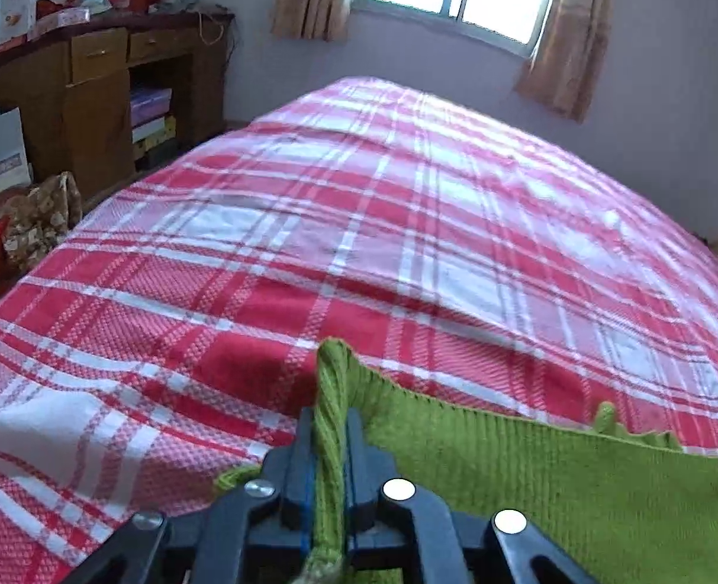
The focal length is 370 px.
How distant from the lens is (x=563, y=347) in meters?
0.215

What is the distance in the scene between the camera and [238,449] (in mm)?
112

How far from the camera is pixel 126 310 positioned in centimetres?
15.1

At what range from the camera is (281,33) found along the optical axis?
4.954 ft

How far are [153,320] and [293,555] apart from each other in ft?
0.425

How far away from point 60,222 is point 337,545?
1293 mm

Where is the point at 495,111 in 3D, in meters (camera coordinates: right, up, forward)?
(0.733, 0.966, 1.677)

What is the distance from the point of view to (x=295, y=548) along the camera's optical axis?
0.198ft

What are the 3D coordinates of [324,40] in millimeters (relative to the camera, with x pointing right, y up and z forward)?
(-147, 1324, 1580)

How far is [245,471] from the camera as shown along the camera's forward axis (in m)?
0.105

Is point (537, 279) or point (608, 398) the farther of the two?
point (537, 279)

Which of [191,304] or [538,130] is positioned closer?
[191,304]

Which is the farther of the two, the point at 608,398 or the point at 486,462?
the point at 608,398

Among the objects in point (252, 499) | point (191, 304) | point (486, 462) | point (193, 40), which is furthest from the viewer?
point (193, 40)

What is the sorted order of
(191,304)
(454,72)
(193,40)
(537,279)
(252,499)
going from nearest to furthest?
1. (252,499)
2. (191,304)
3. (537,279)
4. (193,40)
5. (454,72)

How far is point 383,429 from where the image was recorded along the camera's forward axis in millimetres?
130

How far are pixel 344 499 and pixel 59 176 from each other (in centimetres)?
136.2

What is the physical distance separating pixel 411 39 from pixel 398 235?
1.809 meters

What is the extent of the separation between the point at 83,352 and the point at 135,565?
0.389 feet

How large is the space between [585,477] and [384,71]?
196.3 centimetres

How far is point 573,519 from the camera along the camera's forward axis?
0.114 m

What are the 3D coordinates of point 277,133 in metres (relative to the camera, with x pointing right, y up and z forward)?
(-0.093, 0.191, 0.402)

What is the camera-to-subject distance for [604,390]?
0.195 meters
